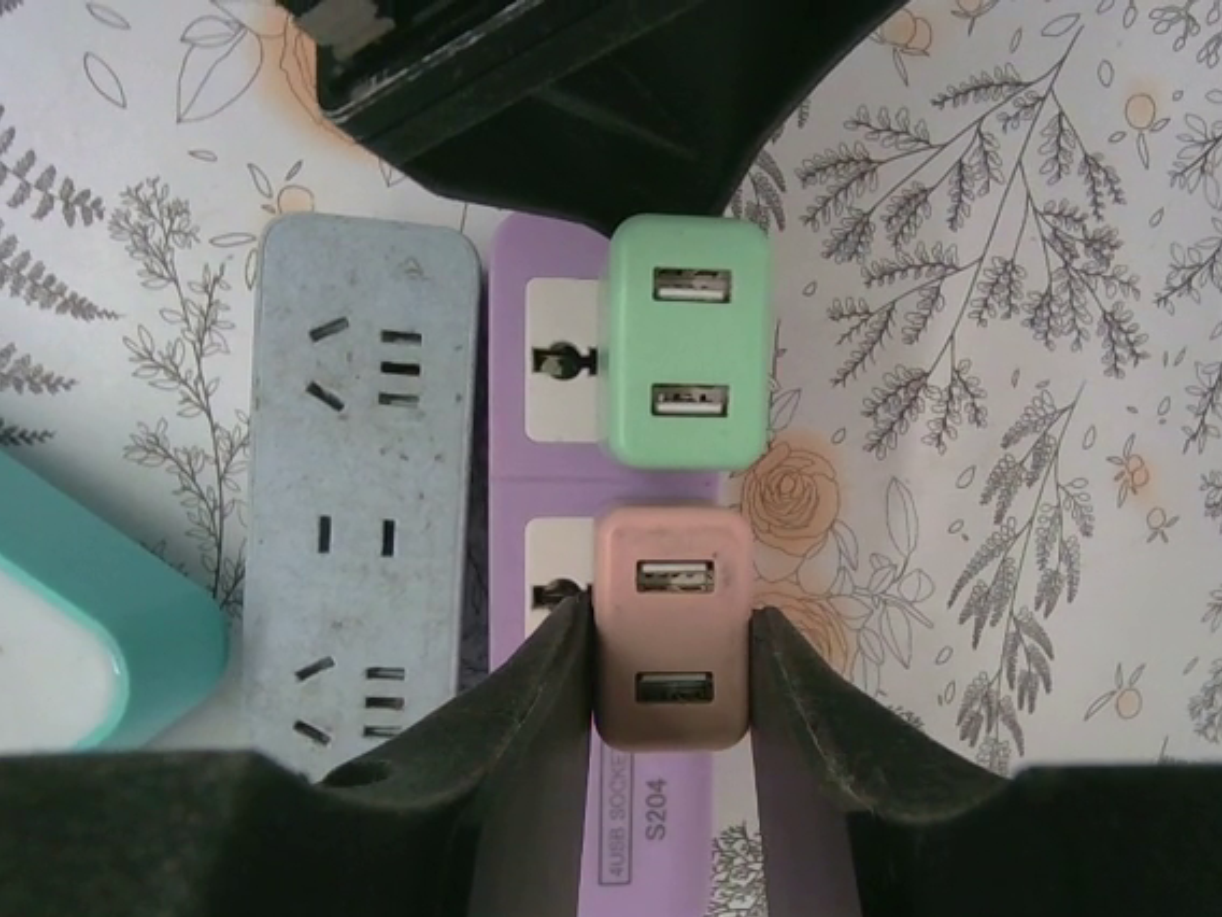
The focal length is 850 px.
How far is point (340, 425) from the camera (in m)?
0.173
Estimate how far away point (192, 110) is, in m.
0.189
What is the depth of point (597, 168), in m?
0.136
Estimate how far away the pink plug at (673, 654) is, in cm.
13.6
